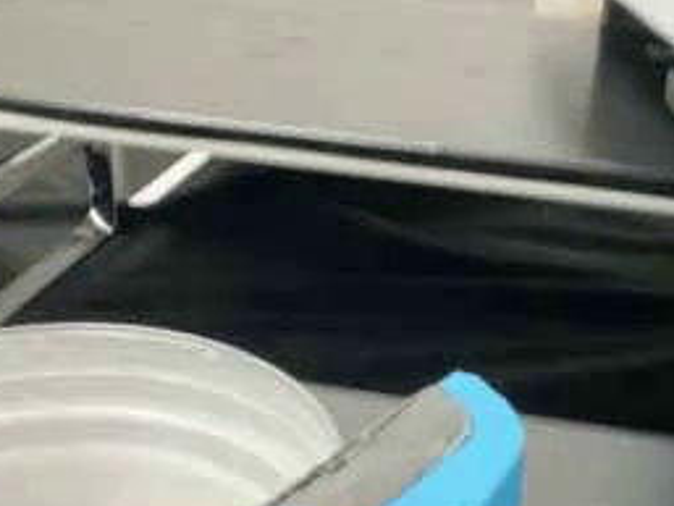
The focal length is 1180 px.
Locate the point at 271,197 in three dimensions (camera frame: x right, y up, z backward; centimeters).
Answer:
(-4.6, 3.9, -84.3)

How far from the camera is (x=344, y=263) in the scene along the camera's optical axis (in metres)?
0.75

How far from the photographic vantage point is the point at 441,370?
2.040 feet

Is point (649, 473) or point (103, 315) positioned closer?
point (649, 473)

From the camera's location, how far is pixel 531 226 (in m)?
0.81

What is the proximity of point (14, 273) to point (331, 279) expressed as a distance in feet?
0.62

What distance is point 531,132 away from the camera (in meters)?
0.44

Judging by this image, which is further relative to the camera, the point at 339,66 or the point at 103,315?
the point at 103,315

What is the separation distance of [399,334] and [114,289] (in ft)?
0.57

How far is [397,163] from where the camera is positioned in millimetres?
415

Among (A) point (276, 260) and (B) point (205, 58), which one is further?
(A) point (276, 260)

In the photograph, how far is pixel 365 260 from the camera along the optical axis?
751 millimetres

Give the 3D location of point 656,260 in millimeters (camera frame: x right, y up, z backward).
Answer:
(208, -5, -760)

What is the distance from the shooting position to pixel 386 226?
80.5 centimetres

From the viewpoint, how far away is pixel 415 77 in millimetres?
513

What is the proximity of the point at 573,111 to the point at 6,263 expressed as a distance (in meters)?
0.40

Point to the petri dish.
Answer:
(35, 499)

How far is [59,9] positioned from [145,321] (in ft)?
0.58
